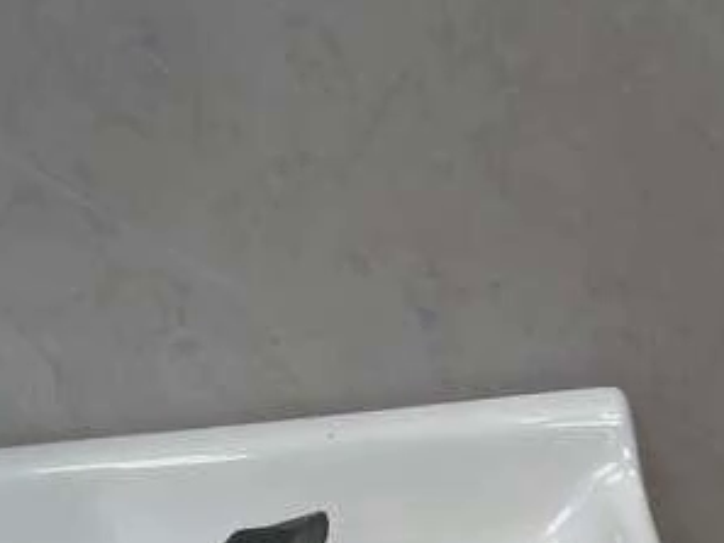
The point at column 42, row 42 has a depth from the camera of 362 millimetres.
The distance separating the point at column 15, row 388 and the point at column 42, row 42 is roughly 146 millimetres.
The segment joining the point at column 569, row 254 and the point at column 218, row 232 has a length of 141 millimetres.
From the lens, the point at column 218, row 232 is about 388 millimetres away.
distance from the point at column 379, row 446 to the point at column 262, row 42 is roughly 167 millimetres
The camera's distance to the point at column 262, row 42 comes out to 357 millimetres.
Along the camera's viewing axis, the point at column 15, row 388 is 420 millimetres out.
